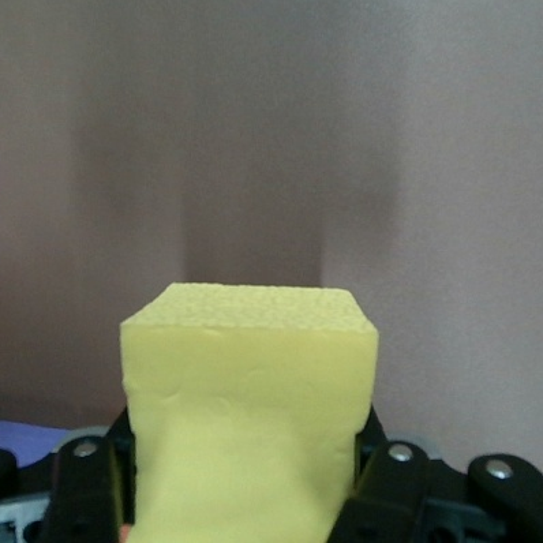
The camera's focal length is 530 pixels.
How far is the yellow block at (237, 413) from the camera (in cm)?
12.5
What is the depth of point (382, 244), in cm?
23.9
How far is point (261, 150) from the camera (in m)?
0.240
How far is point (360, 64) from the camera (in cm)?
23.4
